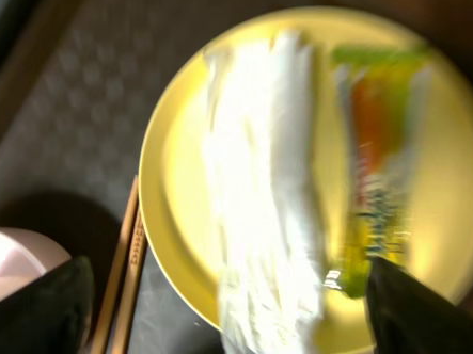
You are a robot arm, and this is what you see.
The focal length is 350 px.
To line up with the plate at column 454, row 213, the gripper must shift right.
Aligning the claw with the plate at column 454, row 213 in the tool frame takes 12 cm to the right and 3 cm down.
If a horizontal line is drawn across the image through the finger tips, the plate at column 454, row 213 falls above it.
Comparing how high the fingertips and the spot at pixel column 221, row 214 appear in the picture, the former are lower.
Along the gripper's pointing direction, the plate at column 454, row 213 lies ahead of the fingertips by 8 cm.
